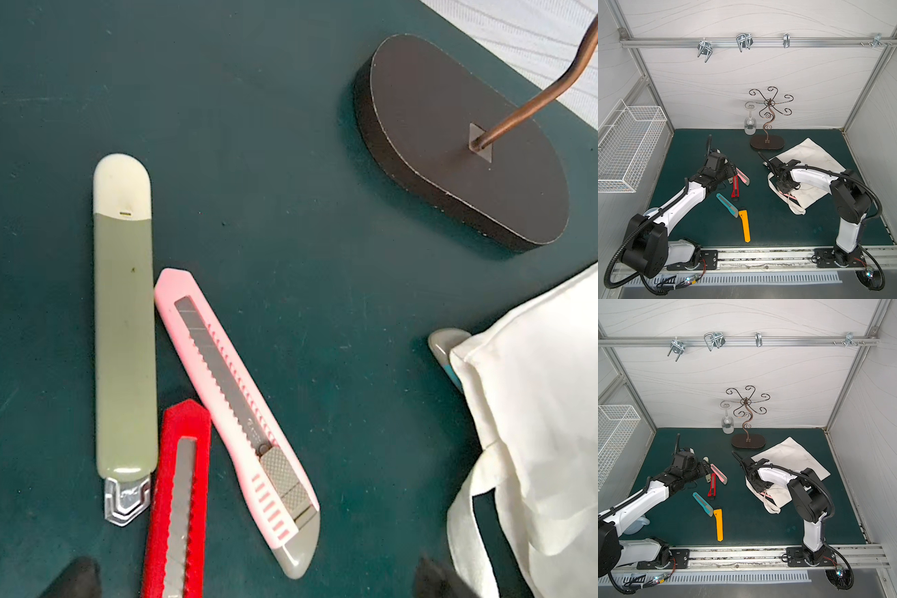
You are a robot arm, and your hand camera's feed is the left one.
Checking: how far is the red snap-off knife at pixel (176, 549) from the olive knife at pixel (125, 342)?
3.6 in
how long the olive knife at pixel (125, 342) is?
6.5 in
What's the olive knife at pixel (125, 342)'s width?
1.1 in
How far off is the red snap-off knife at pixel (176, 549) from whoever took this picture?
8.1 in
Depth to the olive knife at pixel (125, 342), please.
8.4 in
